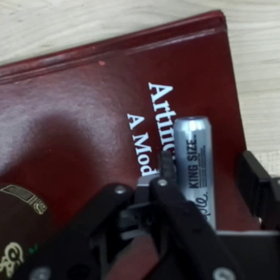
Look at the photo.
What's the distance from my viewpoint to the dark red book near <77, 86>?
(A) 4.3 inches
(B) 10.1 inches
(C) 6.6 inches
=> (C)
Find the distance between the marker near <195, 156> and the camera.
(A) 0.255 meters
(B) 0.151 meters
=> (B)
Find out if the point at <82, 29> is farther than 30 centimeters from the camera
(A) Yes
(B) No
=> (B)
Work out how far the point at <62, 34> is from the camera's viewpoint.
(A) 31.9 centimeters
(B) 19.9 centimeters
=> (B)
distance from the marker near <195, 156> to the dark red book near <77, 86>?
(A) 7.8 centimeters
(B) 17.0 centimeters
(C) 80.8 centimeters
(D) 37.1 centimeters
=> (A)
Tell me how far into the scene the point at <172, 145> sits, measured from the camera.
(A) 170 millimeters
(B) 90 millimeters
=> (A)
